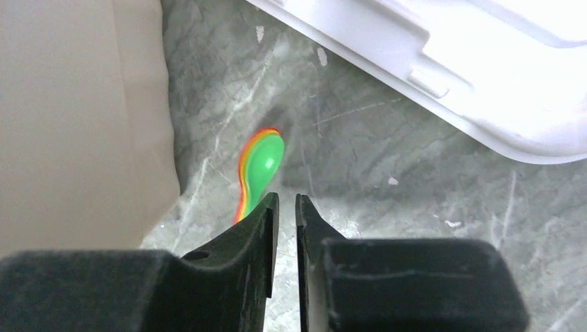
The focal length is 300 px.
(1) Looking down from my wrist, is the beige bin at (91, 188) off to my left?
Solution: yes
